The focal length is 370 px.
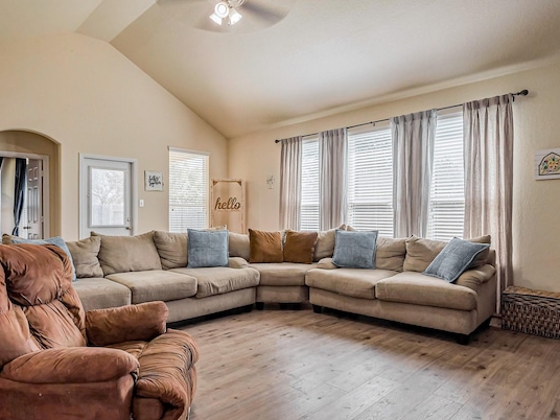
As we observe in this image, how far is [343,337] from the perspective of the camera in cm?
340

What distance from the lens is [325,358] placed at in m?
2.89

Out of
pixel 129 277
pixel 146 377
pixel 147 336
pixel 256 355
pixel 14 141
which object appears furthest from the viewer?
pixel 14 141

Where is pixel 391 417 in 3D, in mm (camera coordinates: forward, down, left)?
(2071, 1141, -610)

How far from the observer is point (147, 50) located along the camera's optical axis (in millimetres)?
5351

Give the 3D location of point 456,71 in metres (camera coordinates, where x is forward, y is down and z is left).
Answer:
(4.19, -1.53, -1.94)

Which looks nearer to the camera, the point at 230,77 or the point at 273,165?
the point at 230,77

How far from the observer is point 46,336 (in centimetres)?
167

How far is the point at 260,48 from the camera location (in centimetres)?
467

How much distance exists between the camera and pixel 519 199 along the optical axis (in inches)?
155

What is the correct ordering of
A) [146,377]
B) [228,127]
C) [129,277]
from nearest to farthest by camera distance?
1. [146,377]
2. [129,277]
3. [228,127]

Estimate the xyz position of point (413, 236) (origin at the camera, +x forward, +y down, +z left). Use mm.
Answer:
(4401, 311, -1549)

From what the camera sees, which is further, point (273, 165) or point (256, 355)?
point (273, 165)

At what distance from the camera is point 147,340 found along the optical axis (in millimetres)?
2070

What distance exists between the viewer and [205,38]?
15.6 feet

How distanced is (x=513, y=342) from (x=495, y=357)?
0.52m

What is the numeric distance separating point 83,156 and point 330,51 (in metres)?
3.74

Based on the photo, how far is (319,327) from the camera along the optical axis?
3.71 m

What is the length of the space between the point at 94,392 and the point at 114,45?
18.3 feet

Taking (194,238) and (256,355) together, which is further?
(194,238)

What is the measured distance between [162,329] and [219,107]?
4797mm

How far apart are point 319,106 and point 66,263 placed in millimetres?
4316

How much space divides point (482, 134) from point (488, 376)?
2591 mm
